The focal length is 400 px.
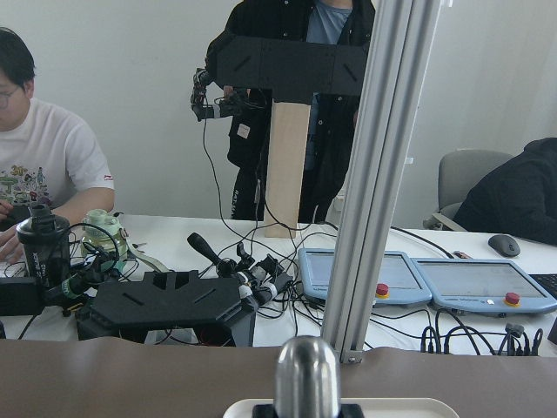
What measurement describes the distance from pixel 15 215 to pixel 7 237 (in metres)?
0.23

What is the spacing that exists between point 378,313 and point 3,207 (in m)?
1.06

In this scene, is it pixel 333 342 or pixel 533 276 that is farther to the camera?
pixel 533 276

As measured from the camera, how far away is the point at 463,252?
47.63 inches

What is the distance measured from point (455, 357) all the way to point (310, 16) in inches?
41.17

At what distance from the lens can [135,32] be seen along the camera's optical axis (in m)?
2.09

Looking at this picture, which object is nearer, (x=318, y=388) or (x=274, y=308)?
(x=318, y=388)

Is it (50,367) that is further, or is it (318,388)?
(50,367)

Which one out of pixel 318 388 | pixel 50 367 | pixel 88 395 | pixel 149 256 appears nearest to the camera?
pixel 318 388

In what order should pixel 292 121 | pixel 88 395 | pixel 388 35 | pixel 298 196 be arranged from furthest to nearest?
pixel 298 196 → pixel 292 121 → pixel 88 395 → pixel 388 35

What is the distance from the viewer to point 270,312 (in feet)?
2.90

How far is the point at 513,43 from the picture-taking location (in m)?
2.22

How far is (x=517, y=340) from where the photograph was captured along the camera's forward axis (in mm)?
748

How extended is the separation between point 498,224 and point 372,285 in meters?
1.16

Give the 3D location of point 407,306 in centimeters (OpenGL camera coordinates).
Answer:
(29.2, -21.7, -92.0)

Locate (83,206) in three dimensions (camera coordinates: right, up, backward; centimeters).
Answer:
(-56.2, 1.3, -116.6)

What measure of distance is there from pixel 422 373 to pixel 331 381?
0.52 m

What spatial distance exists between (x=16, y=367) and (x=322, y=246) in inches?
31.29

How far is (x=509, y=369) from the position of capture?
0.62 m

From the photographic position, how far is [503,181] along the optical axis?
4.897 ft

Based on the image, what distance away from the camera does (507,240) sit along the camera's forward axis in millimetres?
1246

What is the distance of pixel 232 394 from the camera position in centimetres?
54.2

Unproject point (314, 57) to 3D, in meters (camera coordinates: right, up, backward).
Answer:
(0.088, 0.381, -0.999)
